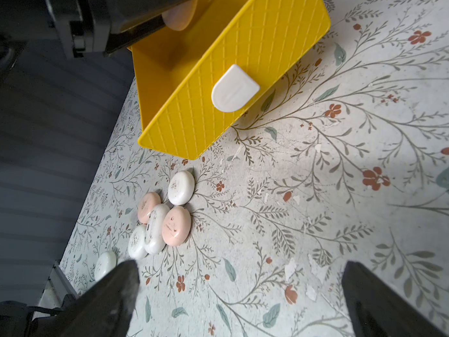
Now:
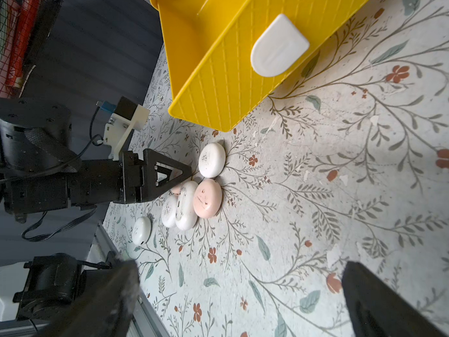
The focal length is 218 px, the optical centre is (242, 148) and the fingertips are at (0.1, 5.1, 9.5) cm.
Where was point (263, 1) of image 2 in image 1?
[220, 54]
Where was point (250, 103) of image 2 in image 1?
[214, 134]
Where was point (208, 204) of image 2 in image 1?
[177, 231]
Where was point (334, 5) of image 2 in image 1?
[277, 58]
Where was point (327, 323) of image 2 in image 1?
[286, 334]
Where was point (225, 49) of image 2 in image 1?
[189, 89]
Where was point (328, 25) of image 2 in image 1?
[274, 72]
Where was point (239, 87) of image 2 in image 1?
[203, 121]
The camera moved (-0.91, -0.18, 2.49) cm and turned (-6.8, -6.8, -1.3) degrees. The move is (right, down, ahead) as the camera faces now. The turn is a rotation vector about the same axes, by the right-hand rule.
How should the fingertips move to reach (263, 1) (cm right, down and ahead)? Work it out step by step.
In image 1: (220, 54)
Lens distortion: small
Corrected for the turn = (220, 54) rotated by (6.8, 6.8, 1.3) degrees = (248, 22)
Parallax in y = 22 − 1 = 21 px
Pixels from centre = 22 − 148 = -126 px
Depth = (focal length × move down − pixels from centre × move ahead) ÷ parallax = (218 × (-0.18) − (-126) × 2.49) ÷ 21 = (-39.24 − (-313.74)) ÷ 21 = 274.5 ÷ 21 = 13.1 cm
Right of the camera ≈ 1.3 cm
Down from the camera ≈ -8.3 cm
Offset = (right, down, depth) − fingertips = (1.3, -8.3, 13.1) − (0.1, 5.1, 9.5) = (1.2, -13.4, 3.6) cm
Is that point where the fingertips would close? no
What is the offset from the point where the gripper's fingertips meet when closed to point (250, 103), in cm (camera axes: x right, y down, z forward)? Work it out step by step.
In image 1: (214, 134)
Lens distortion: small
Corrected for the turn = (214, 134) rotated by (6.8, 6.8, 1.3) degrees = (240, 108)
Parallax in x = 240 − 250 = -10 px
Pixels from centre = 240 − 242 = -2 px
Depth = (focal length × move right − pixels from centre × move ahead) ÷ parallax = (218 × (-0.91) − (-2) × 2.49) ÷ (-10) = (-198.38 − (-4.98)) ÷ (-10) = -193.4 ÷ (-10) = 19.3 cm
Right of the camera ≈ 0.8 cm
Down from the camera ≈ -3.7 cm
Offset = (right, down, depth) − fingertips = (0.8, -3.7, 19.3) − (0.1, 5.1, 9.5) = (0.7, -8.8, 9.8) cm
Is that point where the fingertips would close? no
